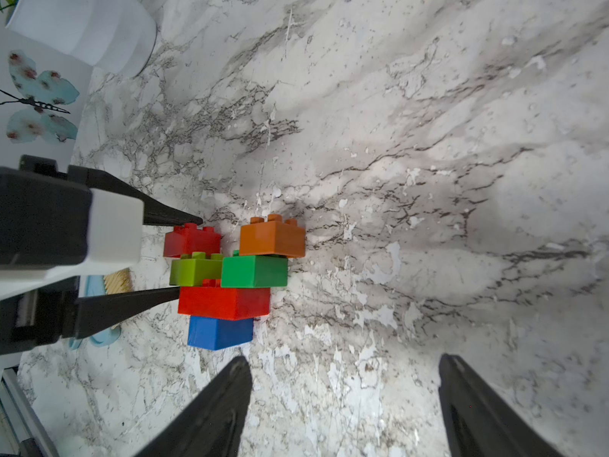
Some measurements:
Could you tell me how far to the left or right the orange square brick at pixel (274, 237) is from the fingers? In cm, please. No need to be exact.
Looks like 4cm left.
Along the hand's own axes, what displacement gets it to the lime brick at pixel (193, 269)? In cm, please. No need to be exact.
It's 11cm left, 2cm down and 9cm forward in the gripper's frame.
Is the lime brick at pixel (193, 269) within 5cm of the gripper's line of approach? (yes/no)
no
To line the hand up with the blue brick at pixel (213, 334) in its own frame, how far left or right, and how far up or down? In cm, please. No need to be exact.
Move the gripper 9cm left and 5cm down.
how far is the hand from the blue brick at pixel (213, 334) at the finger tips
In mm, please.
I'd put it at 116mm.
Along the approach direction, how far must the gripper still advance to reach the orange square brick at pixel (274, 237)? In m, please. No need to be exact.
0.07m from the fingertips.
